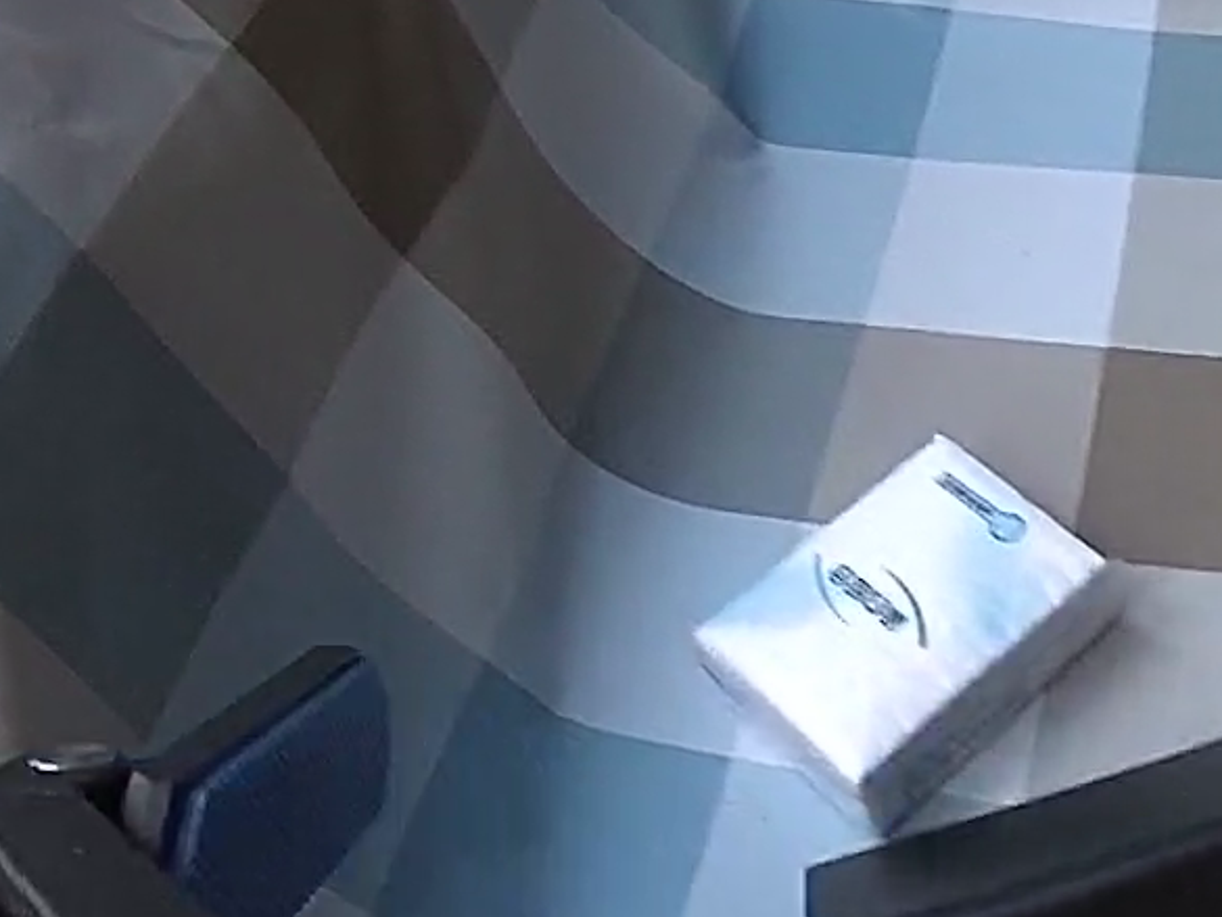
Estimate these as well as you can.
point-to-point distance the small white tissue packet at <888, 646>–the checked cloth at <425, 80>: 6.5 inches.
the small white tissue packet span across: 2.8 inches.
